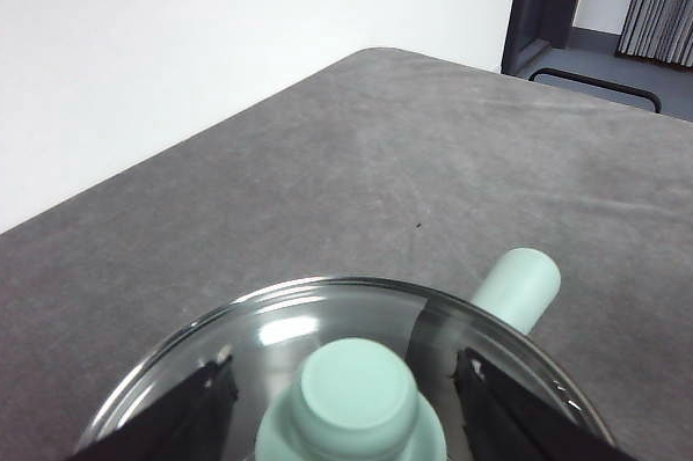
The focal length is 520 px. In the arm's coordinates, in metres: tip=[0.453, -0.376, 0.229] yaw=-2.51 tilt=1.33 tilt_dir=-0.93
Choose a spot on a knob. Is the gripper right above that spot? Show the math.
Knob: at (351, 433)
Going straight down, the gripper lands at: (351, 374)
Offset right in the image ≈ 0.000 m
Offset up in the image ≈ -0.014 m
Image right, in the arm's axes = (cos(yaw), sin(yaw)) = (cos(-2.51), sin(-2.51)) = (-0.807, -0.590)
Image up, in the arm's axes = (-sin(yaw), cos(yaw)) = (0.590, -0.807)
Move = offset right × image right + offset up × image up = 0.000 × (-0.807, -0.590) + (-0.014) × (0.590, -0.807) = (-0.008, 0.011) m
Goal = tip + move = (0.453, -0.376) + (-0.008, 0.011) = (0.445, -0.365) m
Distance to move = √((-0.008)² + 0.011²) = 0.014 m
Lined up (within 0.02 m)? 0.014 < 0.02, so yes
